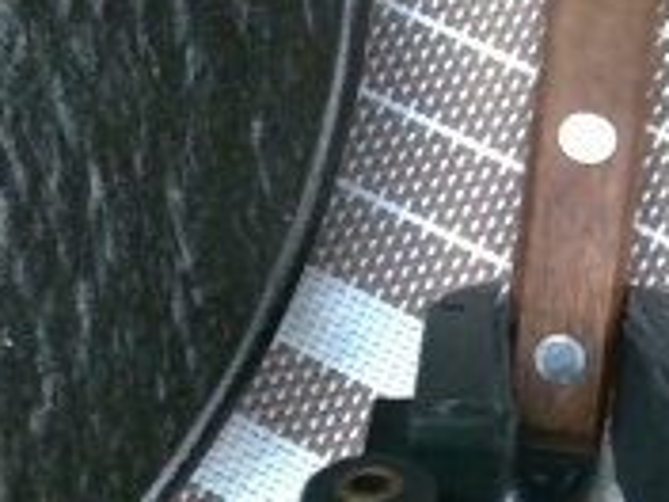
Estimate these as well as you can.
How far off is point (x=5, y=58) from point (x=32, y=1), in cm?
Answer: 0.8 centimeters
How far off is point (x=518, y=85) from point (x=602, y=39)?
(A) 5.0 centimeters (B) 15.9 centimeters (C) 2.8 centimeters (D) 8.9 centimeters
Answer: C
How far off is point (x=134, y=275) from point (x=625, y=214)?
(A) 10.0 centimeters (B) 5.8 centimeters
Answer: B
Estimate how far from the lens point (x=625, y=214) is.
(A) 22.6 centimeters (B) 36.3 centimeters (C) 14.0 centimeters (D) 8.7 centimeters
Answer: D
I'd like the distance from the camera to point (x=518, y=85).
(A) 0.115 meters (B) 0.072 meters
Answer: A
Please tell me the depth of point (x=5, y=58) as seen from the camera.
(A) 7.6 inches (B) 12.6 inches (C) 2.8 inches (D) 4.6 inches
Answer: D
